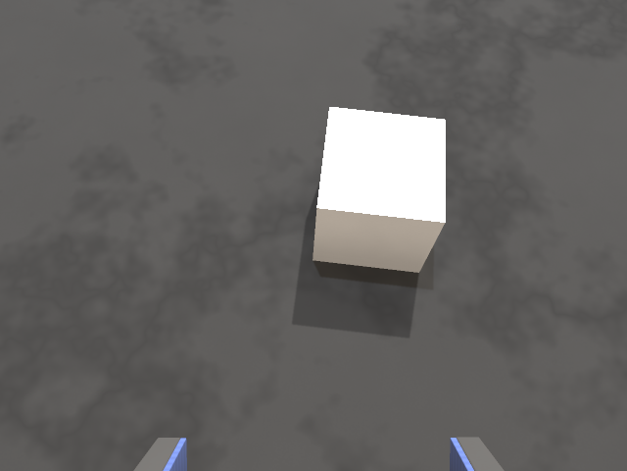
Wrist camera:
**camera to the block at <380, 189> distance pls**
I'd estimate 22.5 centimetres.

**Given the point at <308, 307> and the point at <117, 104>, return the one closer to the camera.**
The point at <308, 307> is closest.

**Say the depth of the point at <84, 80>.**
The camera is 30.8 centimetres from the point at <84, 80>.

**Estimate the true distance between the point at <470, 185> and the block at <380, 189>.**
I get 8.2 centimetres.

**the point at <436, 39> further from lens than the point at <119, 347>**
Yep

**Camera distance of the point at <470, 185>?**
Roughly 28.7 centimetres.

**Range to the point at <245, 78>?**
Close to 31.3 centimetres.

